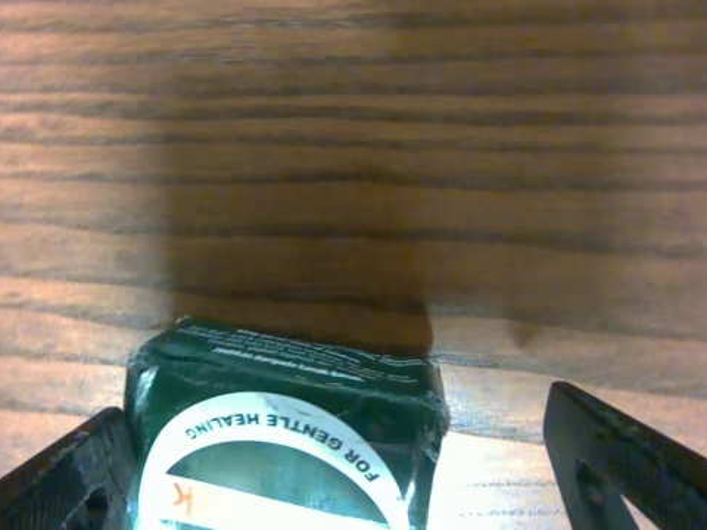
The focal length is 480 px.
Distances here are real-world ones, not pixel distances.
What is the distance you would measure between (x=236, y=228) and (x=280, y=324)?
0.03 m

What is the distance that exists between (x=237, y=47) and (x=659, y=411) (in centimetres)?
13.0

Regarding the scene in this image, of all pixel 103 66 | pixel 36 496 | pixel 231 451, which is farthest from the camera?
pixel 103 66

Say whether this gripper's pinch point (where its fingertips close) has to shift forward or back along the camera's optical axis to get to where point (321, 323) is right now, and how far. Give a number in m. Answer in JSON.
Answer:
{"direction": "forward", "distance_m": 0.020}

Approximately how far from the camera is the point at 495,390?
0.12 metres

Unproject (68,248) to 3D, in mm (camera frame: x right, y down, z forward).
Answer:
(-69, -4, 111)

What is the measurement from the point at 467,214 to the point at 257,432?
0.215 feet

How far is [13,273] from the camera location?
0.365ft

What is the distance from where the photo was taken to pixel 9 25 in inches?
4.00

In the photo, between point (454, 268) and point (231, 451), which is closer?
point (231, 451)

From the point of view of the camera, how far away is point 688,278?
0.11 m

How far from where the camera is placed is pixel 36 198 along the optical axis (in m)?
0.11

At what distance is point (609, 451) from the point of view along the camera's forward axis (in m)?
0.07

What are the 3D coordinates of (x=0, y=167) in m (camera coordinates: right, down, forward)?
(-0.084, -0.023, 0.107)

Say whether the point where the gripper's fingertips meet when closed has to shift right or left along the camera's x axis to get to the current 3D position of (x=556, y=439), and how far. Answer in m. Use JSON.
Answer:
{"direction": "right", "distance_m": 0.042}

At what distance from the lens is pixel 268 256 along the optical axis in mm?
112

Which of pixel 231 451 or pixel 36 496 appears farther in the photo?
pixel 231 451

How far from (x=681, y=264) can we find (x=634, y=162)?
26 millimetres

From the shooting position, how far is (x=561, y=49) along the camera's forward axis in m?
0.10

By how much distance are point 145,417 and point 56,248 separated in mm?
54

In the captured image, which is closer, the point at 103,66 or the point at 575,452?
the point at 575,452

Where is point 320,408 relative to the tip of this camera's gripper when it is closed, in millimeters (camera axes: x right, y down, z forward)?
(1, -10, -14)

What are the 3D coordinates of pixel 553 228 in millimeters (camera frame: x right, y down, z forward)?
(45, -8, 111)

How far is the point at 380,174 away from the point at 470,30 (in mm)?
36

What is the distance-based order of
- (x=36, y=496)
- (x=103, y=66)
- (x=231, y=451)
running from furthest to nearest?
1. (x=103, y=66)
2. (x=231, y=451)
3. (x=36, y=496)

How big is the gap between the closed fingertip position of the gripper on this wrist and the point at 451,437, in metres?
0.04

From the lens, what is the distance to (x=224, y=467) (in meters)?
0.08
